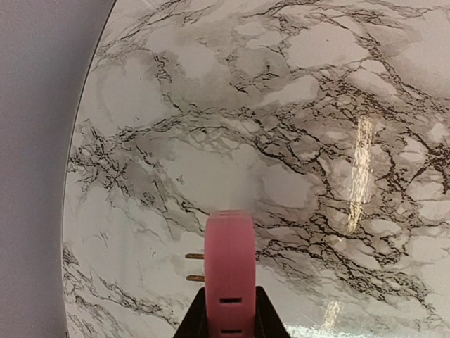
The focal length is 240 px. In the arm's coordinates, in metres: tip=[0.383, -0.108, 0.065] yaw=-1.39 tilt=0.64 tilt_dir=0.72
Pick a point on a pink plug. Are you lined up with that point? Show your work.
Pink plug: at (230, 267)
Where the gripper would land if it went straight down: (264, 262)
Error right in the image ≈ 0.010 m (measured parallel to the ground, though from here the point appears left of the landing spot)
Error up in the image ≈ 0.021 m (measured parallel to the ground, though from here the point appears below the landing spot)
Image right, in the arm's axes = (cos(yaw), sin(yaw)) = (cos(-1.39), sin(-1.39)) = (0.180, -0.984)
Image up, in the arm's axes = (-sin(yaw), cos(yaw)) = (0.984, 0.180)
Move = error right * image right + error up * image up = 0.010 * (0.180, -0.984) + 0.021 * (0.984, 0.180) = (0.022, -0.006) m
Target = tip + move = (0.383, -0.108) + (0.022, -0.006) = (0.405, -0.114) m
Length of the move = sqrt(0.022^2 + (-0.006)^2) = 0.023 m
Lined up (within 0.02 m)? 0.023 >= 0.02, so no
